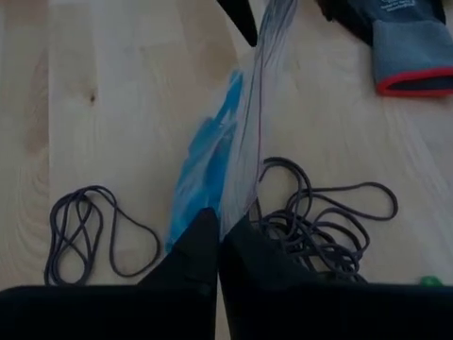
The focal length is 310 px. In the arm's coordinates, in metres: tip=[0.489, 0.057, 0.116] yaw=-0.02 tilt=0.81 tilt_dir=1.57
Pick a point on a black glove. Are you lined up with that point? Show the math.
Black glove: at (423, 66)
Going straight down, the gripper lands at: (202, 270)
Offset right in the image ≈ 0.183 m
Offset up in the image ≈ 0.156 m
Image right, in the arm's axes = (cos(yaw), sin(yaw)) = (cos(-0.02), sin(-0.02)) = (1.000, -0.020)
Image up, in the arm's axes = (-sin(yaw), cos(yaw)) = (0.020, 1.000)
Move = offset right * image right + offset up * image up = 0.183 * (1.000, -0.020) + 0.156 * (0.020, 1.000) = (0.186, 0.152) m
Goal = tip + move = (0.489, 0.057) + (0.186, 0.152) = (0.675, 0.209) m
Distance to move = sqrt(0.186^2 + 0.152^2) = 0.240 m
Lined up (within 0.02 m)? 0.240 >= 0.02, so no
